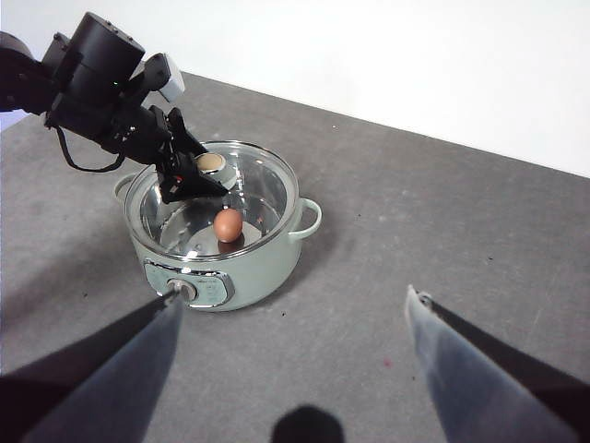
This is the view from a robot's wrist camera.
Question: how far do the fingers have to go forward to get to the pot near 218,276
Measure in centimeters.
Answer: Approximately 33.8 centimeters.

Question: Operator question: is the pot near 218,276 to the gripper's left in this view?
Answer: Yes

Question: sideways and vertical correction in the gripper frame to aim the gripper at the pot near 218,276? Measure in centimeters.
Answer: Left: 10.3 centimeters / down: 17.8 centimeters.

